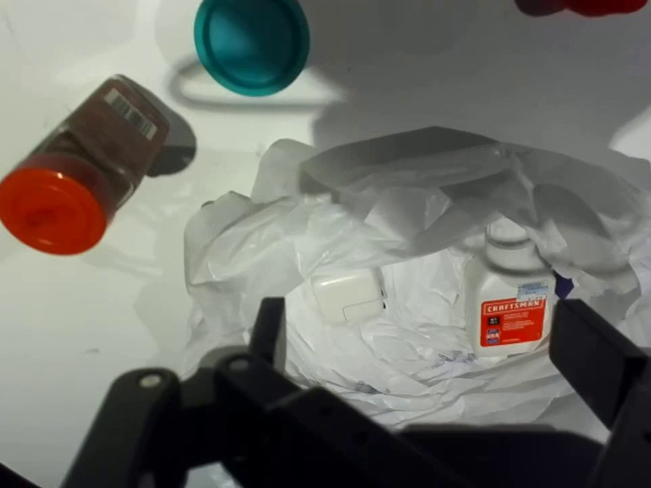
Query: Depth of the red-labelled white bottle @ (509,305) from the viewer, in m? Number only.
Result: 0.344
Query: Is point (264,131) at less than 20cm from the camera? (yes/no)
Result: no
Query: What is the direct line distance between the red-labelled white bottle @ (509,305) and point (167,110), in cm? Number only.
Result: 25.5
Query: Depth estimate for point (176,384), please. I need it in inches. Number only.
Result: 4.2
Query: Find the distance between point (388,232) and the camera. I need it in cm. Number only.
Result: 33.8
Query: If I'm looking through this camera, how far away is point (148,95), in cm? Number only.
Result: 28.6
